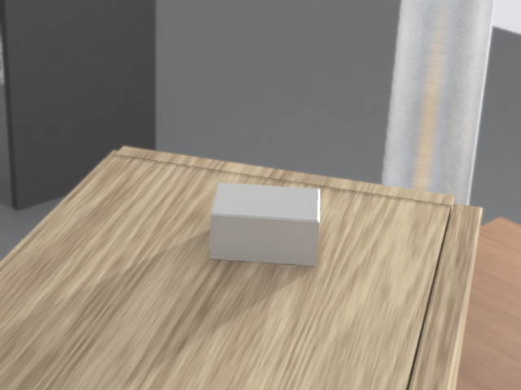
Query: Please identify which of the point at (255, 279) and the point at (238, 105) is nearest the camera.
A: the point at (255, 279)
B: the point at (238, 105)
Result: A
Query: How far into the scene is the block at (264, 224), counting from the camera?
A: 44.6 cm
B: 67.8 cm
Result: A
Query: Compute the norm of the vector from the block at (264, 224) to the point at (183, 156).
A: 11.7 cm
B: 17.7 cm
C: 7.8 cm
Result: A
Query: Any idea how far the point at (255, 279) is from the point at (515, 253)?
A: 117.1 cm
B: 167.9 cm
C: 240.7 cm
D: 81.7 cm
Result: A
